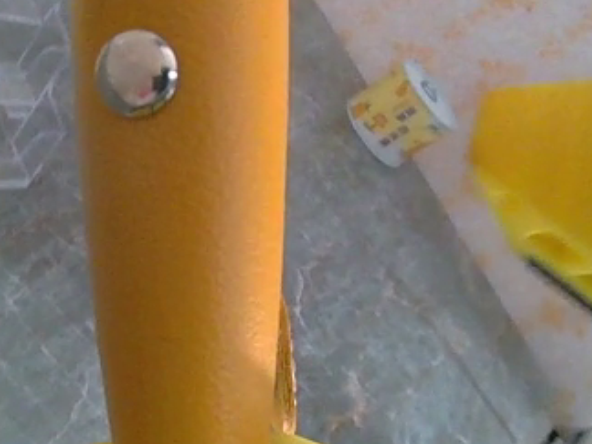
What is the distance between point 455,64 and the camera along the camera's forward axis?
2.441 feet

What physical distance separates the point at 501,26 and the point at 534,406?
0.355m

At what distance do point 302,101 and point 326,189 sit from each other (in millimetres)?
93

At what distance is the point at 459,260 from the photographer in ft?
2.182

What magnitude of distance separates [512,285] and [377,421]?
351 mm

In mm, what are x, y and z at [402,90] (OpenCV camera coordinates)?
(88, -111, 618)

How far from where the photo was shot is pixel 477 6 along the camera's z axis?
0.732m

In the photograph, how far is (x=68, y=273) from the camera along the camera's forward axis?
28.6cm

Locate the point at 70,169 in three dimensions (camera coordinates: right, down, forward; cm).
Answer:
(-10.4, -2.4, 32.0)

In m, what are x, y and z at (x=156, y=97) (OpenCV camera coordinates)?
(-0.011, -0.009, 0.054)

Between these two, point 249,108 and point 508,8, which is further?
point 508,8

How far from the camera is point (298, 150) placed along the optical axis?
524 mm

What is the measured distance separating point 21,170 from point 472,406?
14.16 inches

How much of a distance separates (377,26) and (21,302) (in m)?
0.607

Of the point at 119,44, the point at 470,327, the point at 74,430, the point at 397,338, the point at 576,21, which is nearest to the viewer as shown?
the point at 119,44

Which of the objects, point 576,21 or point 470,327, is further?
point 576,21

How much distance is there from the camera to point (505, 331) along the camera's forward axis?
0.653 meters

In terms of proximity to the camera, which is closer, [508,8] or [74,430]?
[74,430]

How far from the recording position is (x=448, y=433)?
0.470 meters

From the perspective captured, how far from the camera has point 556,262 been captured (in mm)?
146

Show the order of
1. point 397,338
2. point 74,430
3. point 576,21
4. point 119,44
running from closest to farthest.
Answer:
point 119,44
point 74,430
point 397,338
point 576,21

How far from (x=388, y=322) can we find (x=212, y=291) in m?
0.440

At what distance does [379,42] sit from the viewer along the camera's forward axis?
2.571ft
